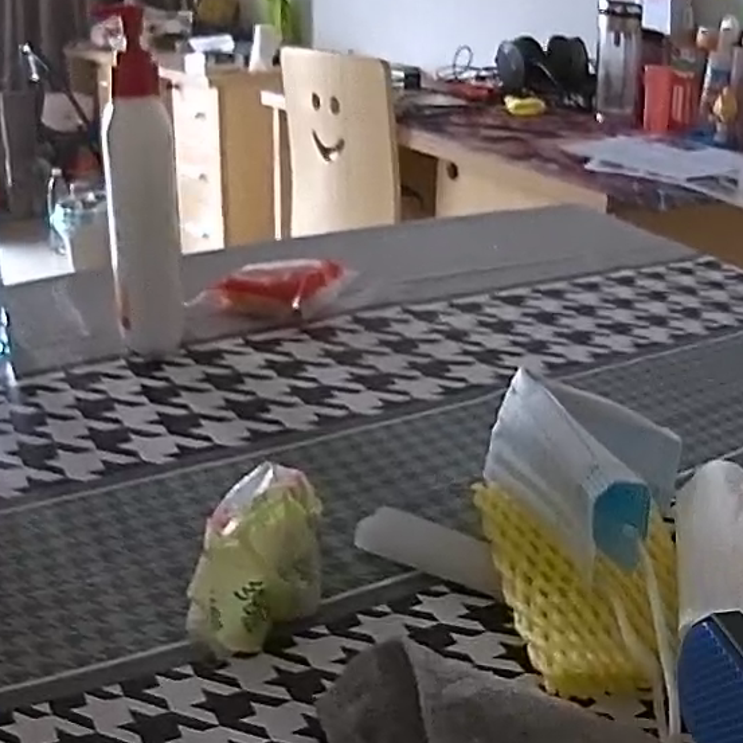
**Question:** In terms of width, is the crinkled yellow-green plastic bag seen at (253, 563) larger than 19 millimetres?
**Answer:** yes

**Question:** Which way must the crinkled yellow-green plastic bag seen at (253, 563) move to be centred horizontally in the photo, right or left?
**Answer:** right

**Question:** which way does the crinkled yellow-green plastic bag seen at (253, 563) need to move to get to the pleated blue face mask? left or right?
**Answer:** right

